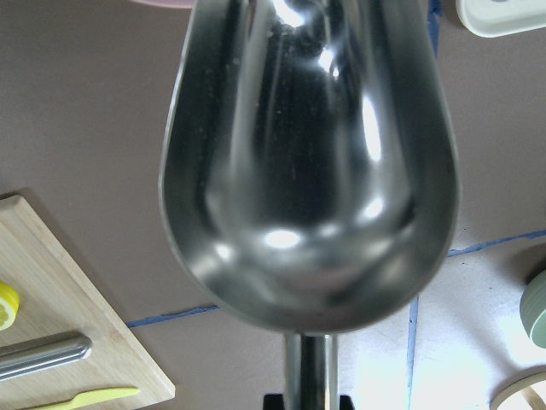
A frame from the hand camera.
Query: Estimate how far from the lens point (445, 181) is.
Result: 15.1 cm
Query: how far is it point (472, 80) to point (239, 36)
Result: 26.3 cm
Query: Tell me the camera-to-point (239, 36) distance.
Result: 14.3 cm
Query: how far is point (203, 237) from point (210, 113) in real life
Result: 4.5 cm
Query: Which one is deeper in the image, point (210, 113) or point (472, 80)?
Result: Point (472, 80)
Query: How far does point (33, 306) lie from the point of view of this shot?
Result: 38.4 cm
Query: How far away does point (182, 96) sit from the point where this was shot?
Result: 14.4 cm
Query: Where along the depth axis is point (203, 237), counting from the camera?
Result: 13.4 cm
